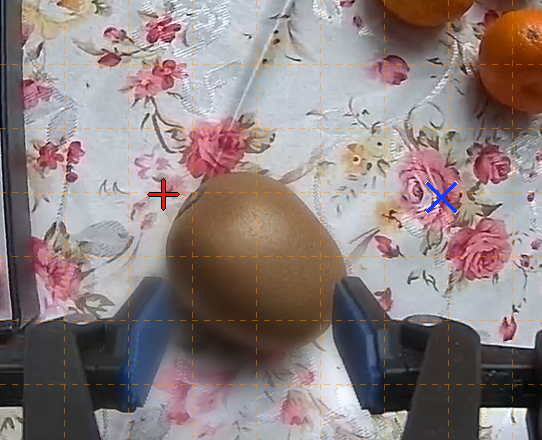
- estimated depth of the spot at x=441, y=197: 22.5 centimetres
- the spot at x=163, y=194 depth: 20.6 centimetres
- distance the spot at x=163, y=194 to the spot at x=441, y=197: 10.1 centimetres
